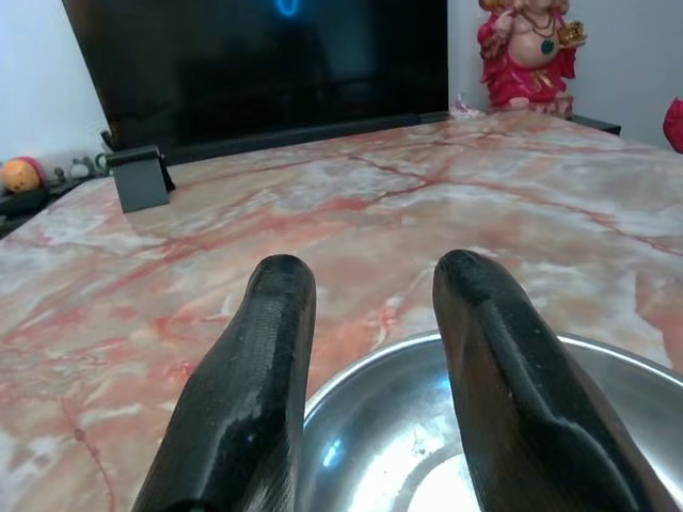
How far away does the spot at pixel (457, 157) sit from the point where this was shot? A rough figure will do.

approx. 607mm

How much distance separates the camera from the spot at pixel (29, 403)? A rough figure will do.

approx. 275mm

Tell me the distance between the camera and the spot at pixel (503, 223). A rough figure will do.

approx. 408mm

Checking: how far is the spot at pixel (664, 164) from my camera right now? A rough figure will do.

approx. 490mm

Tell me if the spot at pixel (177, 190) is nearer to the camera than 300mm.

no

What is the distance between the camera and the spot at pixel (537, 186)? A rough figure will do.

approx. 479mm

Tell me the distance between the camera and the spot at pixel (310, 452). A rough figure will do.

approx. 183mm

